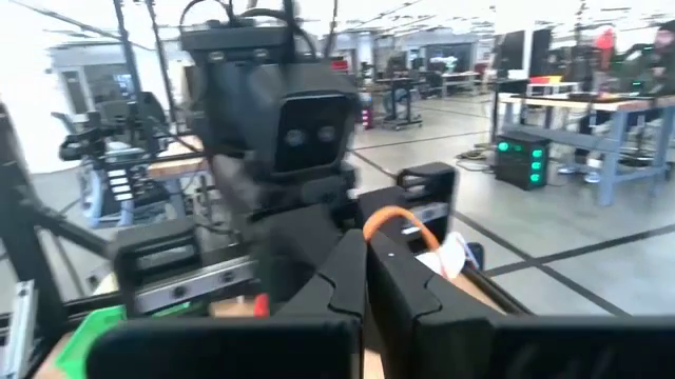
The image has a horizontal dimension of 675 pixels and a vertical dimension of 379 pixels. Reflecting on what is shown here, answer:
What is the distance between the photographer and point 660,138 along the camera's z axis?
2.941m

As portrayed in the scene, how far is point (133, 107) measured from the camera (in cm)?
220.5

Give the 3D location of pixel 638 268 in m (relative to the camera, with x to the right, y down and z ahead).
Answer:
(1.786, 0.485, 2.000)

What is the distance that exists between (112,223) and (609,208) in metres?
3.680

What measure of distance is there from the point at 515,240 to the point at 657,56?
2017mm

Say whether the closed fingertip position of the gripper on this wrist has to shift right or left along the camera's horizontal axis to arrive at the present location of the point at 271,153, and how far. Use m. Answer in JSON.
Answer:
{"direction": "left", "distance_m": 0.042}

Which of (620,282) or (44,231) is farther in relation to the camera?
(620,282)

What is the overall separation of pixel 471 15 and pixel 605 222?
3875 millimetres

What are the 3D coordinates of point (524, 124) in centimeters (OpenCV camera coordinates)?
(208.2, -69.0, 375.3)

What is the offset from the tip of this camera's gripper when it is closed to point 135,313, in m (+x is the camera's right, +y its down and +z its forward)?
(-0.089, 0.031, 0.024)

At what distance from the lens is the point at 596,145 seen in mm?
2875

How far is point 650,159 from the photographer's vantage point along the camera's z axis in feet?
10.156

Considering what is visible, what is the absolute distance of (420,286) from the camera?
0.223 feet

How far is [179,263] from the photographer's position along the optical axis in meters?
0.146

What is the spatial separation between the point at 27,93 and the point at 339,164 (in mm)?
4962

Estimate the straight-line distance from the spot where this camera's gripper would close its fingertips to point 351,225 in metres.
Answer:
0.075

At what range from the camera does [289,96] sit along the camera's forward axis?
0.505 ft

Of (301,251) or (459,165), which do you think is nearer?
(301,251)

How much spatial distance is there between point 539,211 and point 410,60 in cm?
340.8

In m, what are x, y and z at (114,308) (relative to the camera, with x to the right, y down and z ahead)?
(-0.358, 0.197, 0.547)

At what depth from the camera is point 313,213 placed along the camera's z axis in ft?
0.499

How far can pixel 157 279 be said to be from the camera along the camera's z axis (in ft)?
0.465

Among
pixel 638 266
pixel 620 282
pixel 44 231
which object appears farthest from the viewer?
pixel 638 266

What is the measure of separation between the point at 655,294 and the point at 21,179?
8.424 feet

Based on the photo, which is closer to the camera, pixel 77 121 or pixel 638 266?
pixel 77 121

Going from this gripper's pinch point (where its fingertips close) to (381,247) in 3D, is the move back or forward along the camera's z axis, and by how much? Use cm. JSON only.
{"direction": "back", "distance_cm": 1.9}

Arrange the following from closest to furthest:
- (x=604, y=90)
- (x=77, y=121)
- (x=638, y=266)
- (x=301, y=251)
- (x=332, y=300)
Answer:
(x=332, y=300) < (x=301, y=251) < (x=77, y=121) < (x=638, y=266) < (x=604, y=90)
